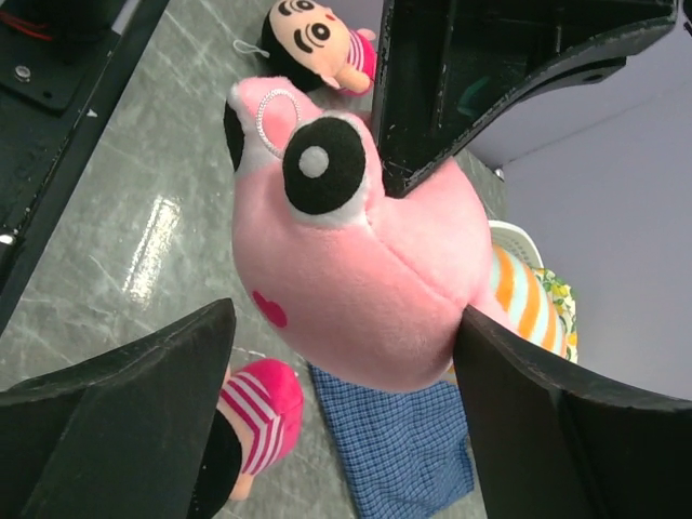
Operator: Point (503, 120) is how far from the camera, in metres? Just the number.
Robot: 0.825
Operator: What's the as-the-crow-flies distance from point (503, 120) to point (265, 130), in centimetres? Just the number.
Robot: 78.6
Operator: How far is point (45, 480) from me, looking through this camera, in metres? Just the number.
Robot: 0.062
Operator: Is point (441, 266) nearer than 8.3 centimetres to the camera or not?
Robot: No
